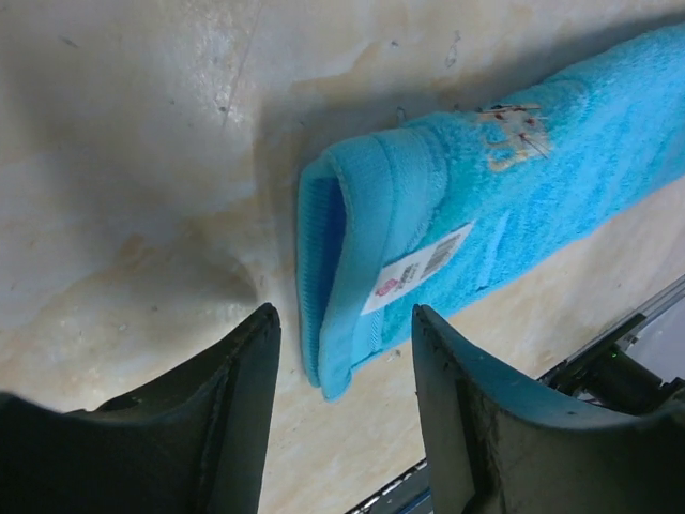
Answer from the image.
how far apart the spot at [41, 131] and the spot at [292, 161]
In centimeters, please. Just the number. Answer: 6.0
What is the distance between the camera and the spot at [623, 411] (centimeters)? Just the number. Answer: 49.4
Out of the spot at [365, 159] and the spot at [621, 335], which is closer in? Answer: spot at [365, 159]
the camera and the spot at [91, 372] less than 30 centimetres apart? Answer: Yes.
Need to know the nearer one: the spot at [41, 131] or the spot at [292, 161]. Answer: spot at [41, 131]
